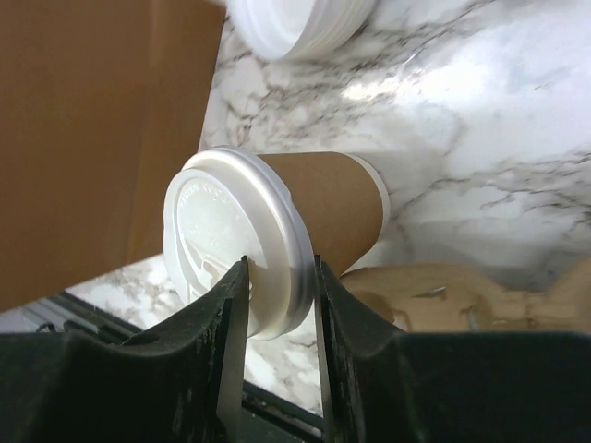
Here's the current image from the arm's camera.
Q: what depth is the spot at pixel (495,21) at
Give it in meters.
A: 0.165m
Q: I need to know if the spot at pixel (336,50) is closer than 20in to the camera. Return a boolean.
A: true
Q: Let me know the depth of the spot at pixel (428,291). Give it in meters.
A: 0.173m
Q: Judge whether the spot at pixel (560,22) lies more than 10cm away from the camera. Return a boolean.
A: true
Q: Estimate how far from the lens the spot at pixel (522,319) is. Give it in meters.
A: 0.155m
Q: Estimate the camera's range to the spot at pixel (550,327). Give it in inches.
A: 5.8in
